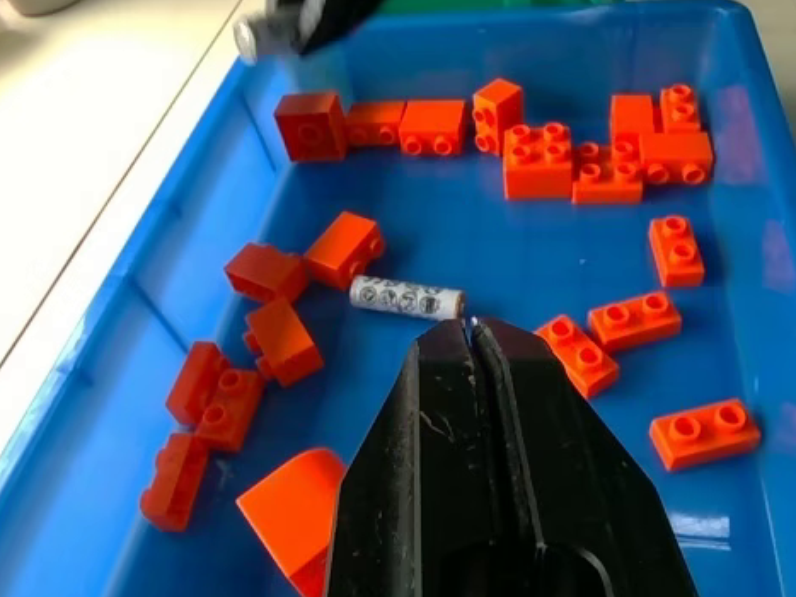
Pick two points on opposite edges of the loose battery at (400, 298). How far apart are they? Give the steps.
Real size ≈ 4.8 cm
Edge pixels: (349, 290), (464, 308)
Size in the image = √((464 − 349)² + (308 − 290)²) = 116 px
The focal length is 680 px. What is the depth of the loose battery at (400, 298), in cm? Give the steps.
Depth = focal length × real size / size in the image = 680 × 4.8 / 116 = 28.1 cm
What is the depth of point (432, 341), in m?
0.08
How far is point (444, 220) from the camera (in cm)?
30.0
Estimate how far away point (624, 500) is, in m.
0.06
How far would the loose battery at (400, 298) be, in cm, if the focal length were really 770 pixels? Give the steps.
Depth = focal length × real size / size in the image = 770 × 4.8 / 116 = 31.9 cm
